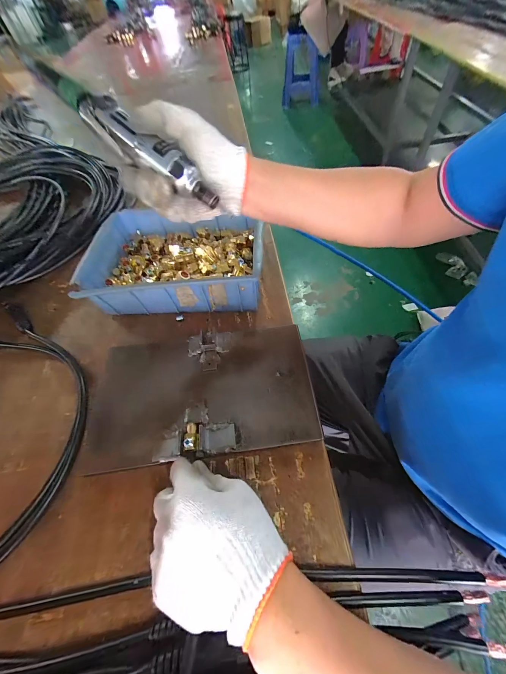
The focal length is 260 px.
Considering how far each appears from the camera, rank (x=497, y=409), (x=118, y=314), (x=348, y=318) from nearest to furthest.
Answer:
(x=497, y=409)
(x=118, y=314)
(x=348, y=318)

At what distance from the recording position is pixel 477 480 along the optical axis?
26.0 cm

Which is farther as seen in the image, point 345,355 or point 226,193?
point 345,355

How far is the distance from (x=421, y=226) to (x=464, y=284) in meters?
1.416

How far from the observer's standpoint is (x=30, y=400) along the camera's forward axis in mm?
389

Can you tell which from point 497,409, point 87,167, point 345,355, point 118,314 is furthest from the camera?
point 87,167

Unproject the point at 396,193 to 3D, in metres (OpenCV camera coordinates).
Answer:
(0.186, -0.185, 0.339)

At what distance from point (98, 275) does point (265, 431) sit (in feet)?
1.261

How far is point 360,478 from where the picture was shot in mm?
401

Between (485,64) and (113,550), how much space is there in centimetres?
195.9

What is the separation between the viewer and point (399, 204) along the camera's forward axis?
34.0 cm

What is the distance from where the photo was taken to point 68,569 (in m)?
0.276

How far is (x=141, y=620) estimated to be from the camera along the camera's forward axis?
24.7 cm

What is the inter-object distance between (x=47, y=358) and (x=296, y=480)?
42.2 cm

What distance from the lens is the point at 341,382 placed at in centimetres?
53.5

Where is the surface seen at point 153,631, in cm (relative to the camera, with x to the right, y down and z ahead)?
(-8.9, 26.3, 23.4)

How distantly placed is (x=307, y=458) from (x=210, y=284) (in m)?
0.264

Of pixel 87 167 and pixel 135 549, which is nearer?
pixel 135 549

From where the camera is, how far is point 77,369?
0.405 metres

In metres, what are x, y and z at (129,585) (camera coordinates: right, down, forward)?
(-0.122, 0.246, 0.259)

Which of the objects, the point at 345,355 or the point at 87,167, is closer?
the point at 345,355

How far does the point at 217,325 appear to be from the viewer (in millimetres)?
438

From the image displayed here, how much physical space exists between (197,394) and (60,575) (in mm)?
227
